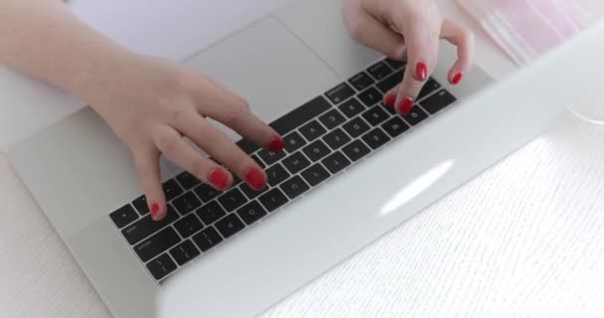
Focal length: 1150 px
Based on the photo, the length of the shift key at x=147, y=227 is estimated at 4.0cm.
The estimated length of the laptop keyboard is 24.5cm.
As the crow flies, the shift key at x=147, y=227 to the laptop keyboard at x=286, y=172 is 10.5cm.
